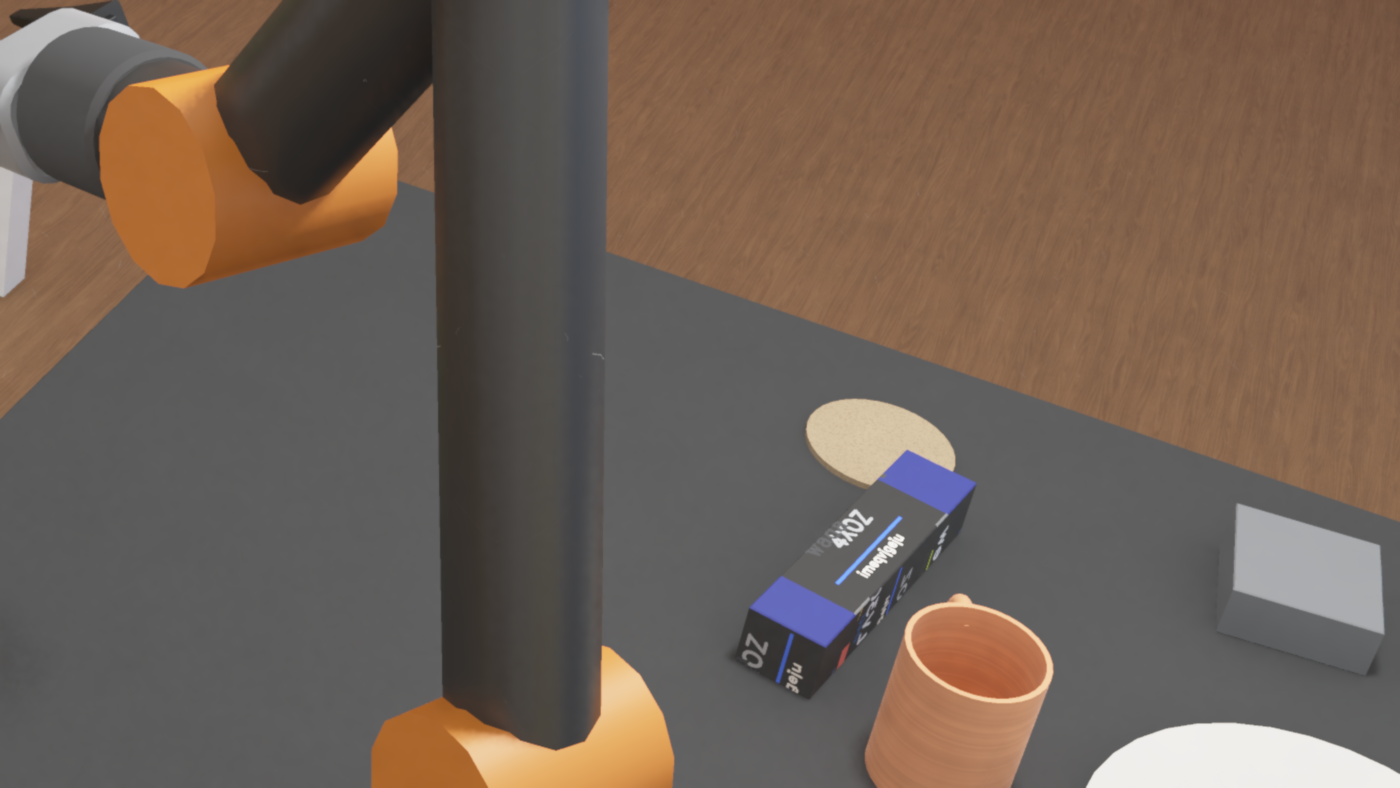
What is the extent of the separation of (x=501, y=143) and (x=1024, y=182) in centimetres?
300.7

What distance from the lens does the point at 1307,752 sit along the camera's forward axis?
1.399 meters

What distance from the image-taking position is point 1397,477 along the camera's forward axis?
3417 millimetres

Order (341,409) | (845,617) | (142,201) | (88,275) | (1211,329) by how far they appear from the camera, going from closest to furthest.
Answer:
(142,201)
(845,617)
(341,409)
(88,275)
(1211,329)

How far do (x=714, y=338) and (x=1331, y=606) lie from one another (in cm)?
42.2

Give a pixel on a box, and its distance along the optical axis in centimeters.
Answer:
(1300,589), 149.7 centimeters

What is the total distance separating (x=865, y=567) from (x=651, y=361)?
0.848ft

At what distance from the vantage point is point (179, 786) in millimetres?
1217

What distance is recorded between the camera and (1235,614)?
1491 millimetres

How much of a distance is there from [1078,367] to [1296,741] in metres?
2.092

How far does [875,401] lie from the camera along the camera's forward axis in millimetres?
1621

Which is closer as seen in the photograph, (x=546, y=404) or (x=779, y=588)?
(x=546, y=404)

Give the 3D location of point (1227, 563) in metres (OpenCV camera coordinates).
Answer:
(0.314, 0.101, 1.528)

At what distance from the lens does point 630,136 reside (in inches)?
147.44

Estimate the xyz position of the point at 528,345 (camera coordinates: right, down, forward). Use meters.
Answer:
(-0.065, -0.018, 0.980)

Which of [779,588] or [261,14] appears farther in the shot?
[261,14]

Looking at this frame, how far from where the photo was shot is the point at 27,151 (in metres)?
1.183

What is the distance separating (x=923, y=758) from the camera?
1295 mm
